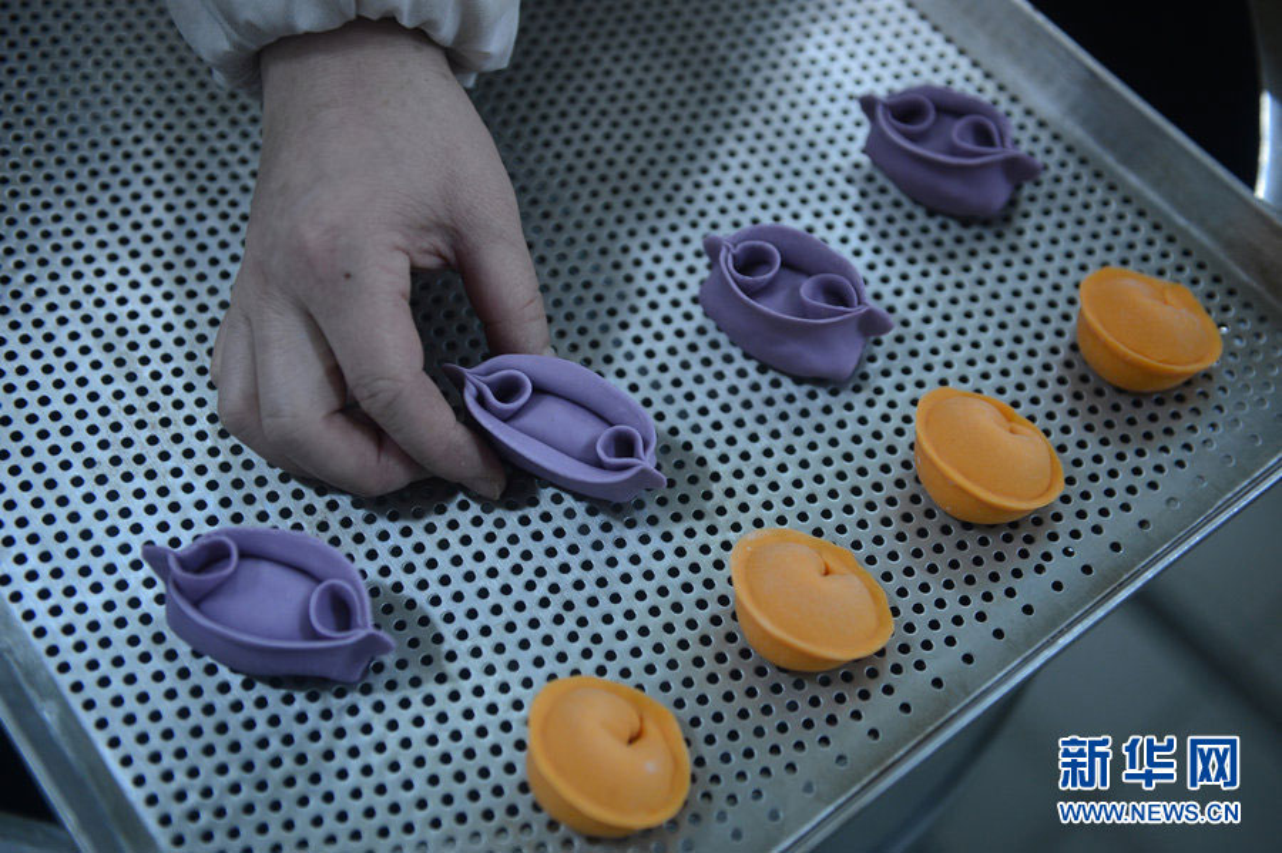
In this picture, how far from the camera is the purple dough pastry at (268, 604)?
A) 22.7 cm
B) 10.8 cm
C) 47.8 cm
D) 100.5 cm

C)

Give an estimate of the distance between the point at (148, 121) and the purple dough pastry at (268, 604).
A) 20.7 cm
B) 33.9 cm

A)

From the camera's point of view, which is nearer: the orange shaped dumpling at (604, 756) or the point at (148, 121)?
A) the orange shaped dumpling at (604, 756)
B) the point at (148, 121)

A)

